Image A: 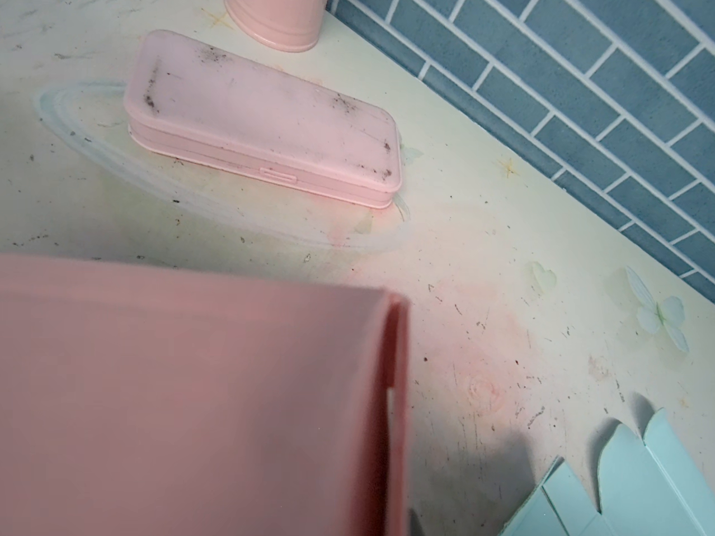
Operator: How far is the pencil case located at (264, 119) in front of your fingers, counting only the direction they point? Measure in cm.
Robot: 25.7 cm ahead.
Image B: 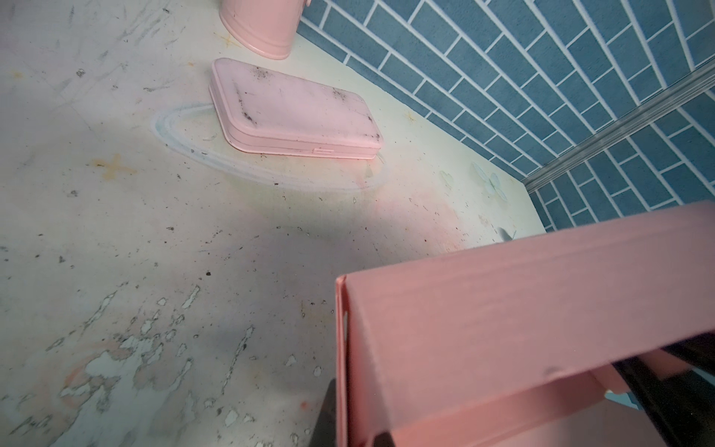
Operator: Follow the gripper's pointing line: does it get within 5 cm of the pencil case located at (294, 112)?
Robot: No
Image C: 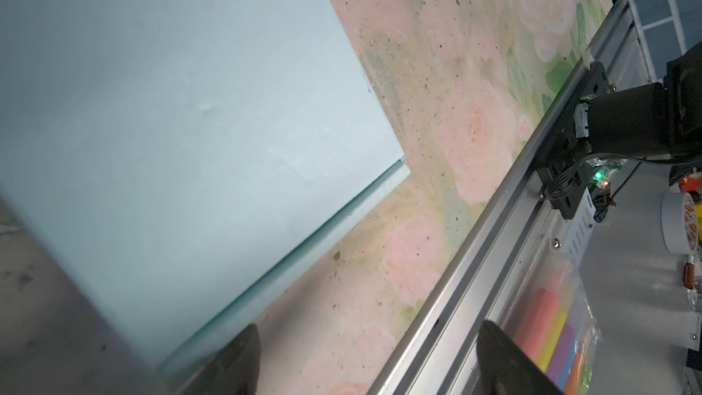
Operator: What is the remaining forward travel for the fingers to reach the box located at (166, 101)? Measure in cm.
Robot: 1.9 cm forward.
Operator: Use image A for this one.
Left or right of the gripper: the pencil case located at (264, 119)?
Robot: Left, I think.
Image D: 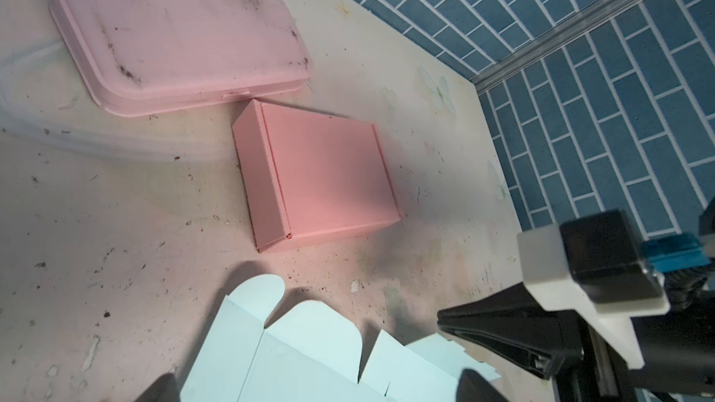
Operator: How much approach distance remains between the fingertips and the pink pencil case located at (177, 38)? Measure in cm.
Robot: It's 19.8 cm.
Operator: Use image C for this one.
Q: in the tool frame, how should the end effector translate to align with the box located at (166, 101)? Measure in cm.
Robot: Slide 5.5 cm left and 6.7 cm up.
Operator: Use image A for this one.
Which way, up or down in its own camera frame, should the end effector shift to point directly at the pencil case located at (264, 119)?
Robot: Looks like up.
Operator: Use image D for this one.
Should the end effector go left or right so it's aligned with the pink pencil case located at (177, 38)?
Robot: left
